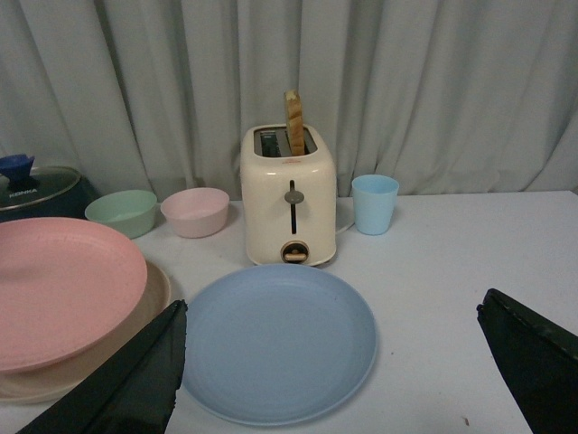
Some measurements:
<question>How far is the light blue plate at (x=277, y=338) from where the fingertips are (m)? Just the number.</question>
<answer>0.342</answer>
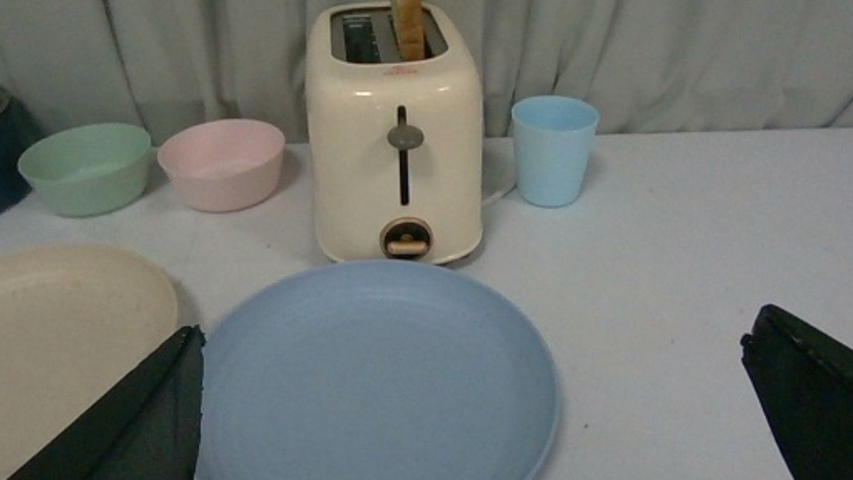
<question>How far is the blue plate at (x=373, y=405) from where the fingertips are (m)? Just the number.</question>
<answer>0.340</answer>
